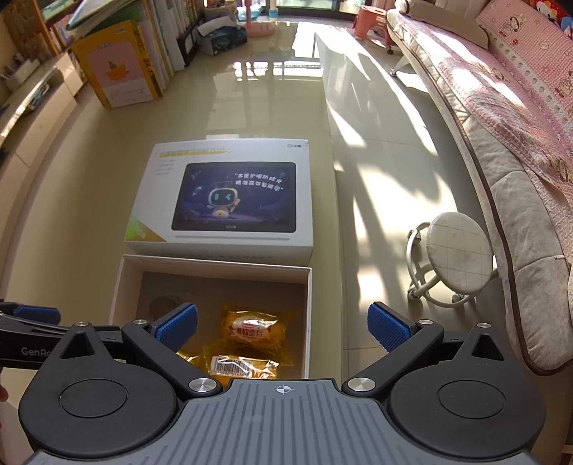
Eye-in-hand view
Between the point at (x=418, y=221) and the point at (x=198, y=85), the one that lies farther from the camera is the point at (x=418, y=221).
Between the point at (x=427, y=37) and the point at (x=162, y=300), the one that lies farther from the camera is the point at (x=427, y=37).
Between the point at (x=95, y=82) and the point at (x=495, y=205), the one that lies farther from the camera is the point at (x=495, y=205).
